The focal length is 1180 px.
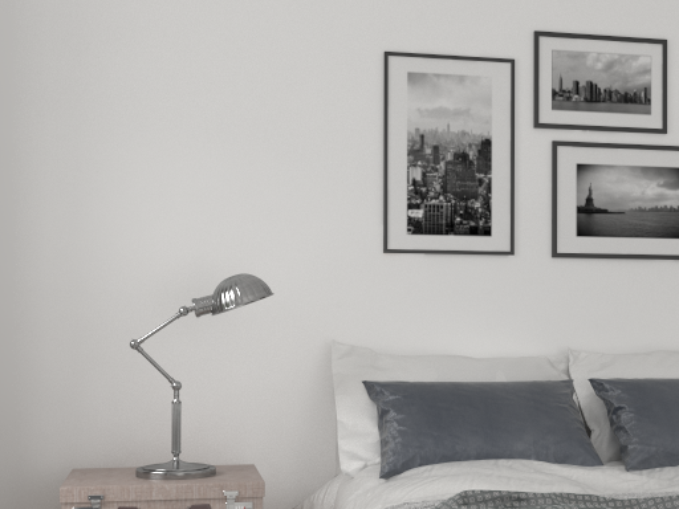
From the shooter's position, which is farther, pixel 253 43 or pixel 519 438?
pixel 253 43

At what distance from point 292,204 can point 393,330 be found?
0.64 m

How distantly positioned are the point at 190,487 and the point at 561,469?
1253 mm

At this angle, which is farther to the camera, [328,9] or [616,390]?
[328,9]

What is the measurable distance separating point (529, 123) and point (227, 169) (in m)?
1.25

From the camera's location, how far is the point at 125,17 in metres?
4.66

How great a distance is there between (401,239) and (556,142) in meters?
0.78

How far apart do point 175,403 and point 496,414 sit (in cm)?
112

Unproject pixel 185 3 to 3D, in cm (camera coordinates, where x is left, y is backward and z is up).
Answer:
(59, -470, 97)

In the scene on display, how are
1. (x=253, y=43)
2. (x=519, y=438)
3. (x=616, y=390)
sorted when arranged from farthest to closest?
(x=253, y=43), (x=616, y=390), (x=519, y=438)

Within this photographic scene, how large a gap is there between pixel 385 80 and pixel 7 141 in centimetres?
146

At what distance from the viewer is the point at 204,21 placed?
15.4 ft

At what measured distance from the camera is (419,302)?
187 inches

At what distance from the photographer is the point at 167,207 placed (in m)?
4.64

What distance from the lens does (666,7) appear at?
4.98 meters

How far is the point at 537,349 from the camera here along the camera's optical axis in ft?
15.8

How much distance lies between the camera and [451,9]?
4.85 meters

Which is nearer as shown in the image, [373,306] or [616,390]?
[616,390]

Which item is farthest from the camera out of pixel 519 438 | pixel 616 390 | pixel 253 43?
pixel 253 43

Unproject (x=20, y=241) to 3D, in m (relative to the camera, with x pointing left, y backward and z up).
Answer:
(1.18, -4.56, 0.04)

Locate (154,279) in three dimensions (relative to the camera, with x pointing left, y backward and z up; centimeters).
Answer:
(70, -462, -10)

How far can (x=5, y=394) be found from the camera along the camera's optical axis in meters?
4.52

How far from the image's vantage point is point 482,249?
4.80 meters
